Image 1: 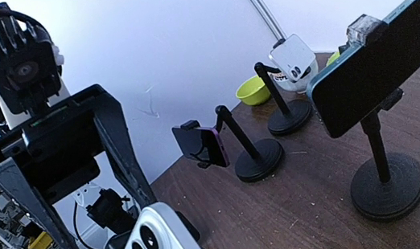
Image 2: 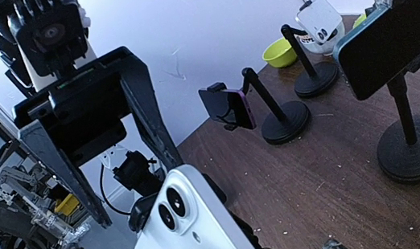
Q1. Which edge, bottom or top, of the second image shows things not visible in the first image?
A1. bottom

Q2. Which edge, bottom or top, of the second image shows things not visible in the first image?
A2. bottom

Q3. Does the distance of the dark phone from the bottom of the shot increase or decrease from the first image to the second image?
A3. increase

